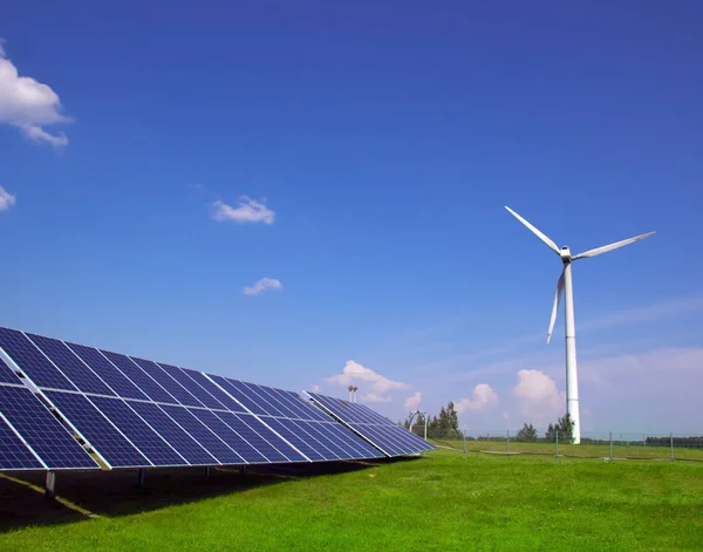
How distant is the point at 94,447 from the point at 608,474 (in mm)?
26812

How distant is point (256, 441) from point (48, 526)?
36.5ft

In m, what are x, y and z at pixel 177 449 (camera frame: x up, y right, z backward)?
(-5.99, -6.01, -21.09)

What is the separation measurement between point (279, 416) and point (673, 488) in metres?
20.0

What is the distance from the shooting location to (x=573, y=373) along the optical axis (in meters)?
65.1

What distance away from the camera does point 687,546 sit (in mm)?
19281

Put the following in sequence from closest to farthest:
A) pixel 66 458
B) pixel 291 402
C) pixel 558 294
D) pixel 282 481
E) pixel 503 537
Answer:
pixel 66 458
pixel 503 537
pixel 282 481
pixel 291 402
pixel 558 294

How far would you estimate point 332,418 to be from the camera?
1622 inches

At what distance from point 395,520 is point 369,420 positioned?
24.9m

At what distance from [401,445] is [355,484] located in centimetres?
1300

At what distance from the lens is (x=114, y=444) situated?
18625 millimetres

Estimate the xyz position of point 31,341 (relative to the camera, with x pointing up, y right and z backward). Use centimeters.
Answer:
(-235, -1146, -2183)

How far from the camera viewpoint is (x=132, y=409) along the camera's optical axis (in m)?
22.2

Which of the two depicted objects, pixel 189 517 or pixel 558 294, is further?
pixel 558 294

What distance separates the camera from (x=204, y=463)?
830 inches

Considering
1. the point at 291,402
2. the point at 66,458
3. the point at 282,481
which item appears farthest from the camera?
the point at 291,402

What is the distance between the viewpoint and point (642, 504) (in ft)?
84.4

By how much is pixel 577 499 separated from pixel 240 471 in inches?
658

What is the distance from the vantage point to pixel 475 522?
2208 cm

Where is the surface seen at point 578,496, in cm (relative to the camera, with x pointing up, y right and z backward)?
(-984, 1013, -2728)

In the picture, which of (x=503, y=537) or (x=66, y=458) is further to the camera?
(x=503, y=537)

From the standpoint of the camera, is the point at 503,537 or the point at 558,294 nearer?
the point at 503,537

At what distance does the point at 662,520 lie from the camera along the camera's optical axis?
75.8 feet
